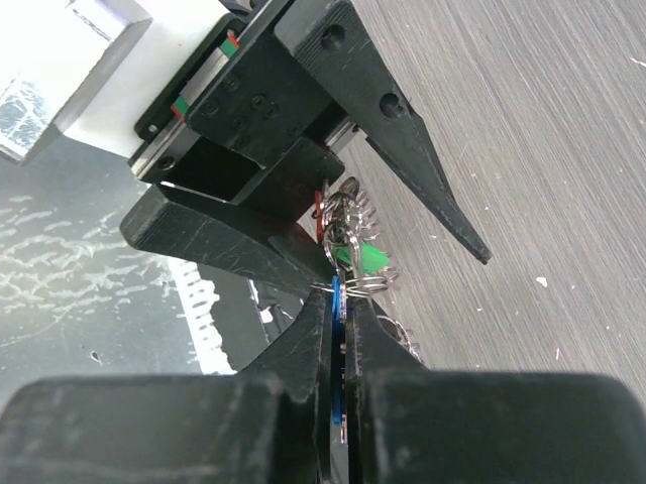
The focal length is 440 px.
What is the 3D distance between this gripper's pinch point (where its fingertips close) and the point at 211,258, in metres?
0.05

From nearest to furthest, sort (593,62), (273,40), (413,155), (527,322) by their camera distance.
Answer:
(273,40)
(413,155)
(527,322)
(593,62)

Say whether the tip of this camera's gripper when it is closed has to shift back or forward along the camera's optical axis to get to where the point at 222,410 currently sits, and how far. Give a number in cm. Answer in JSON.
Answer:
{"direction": "back", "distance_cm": 11.6}

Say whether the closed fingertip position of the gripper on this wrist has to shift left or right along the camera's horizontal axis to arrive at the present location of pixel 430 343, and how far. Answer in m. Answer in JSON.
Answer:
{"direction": "right", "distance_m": 0.091}

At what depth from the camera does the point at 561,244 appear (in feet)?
1.27

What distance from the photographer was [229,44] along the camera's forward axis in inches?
5.45

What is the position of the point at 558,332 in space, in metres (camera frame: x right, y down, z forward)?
(0.210, 0.080, 0.374)

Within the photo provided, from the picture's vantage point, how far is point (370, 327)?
106 millimetres

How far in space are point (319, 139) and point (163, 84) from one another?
67mm

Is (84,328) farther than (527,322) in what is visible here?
Yes

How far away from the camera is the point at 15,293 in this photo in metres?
0.45

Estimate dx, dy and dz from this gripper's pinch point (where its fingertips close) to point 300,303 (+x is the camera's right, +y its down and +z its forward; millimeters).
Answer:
(-27, 37, 261)

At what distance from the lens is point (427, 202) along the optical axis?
0.17 metres

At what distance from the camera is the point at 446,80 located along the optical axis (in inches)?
17.09

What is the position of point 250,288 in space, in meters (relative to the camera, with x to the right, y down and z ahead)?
(-0.067, 0.044, 0.417)

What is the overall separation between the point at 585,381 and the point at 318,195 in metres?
0.18

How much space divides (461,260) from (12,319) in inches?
17.30

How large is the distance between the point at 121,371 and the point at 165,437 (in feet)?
1.44

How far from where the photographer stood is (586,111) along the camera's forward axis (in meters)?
0.41

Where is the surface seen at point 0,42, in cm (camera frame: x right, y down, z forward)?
(-6.5, -4.1, 9.3)

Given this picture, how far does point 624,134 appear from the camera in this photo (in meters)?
0.40

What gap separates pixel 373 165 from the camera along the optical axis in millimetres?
427

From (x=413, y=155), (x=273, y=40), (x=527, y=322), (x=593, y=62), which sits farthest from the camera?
(x=593, y=62)

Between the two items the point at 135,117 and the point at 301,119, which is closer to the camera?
the point at 135,117

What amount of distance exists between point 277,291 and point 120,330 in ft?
0.51

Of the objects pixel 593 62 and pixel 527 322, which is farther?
pixel 593 62

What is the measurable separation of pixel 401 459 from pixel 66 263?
49.1cm
